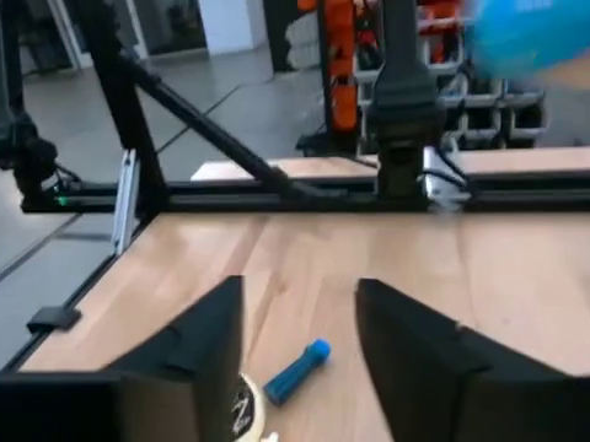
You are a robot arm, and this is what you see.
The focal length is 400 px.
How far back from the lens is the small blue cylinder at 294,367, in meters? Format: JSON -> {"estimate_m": 0.32}
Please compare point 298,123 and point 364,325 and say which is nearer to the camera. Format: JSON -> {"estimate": "point 364,325"}
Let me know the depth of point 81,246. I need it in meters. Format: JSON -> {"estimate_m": 2.13}
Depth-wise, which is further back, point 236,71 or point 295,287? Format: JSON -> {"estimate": "point 236,71"}
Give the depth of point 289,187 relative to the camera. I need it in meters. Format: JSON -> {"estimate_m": 0.54}
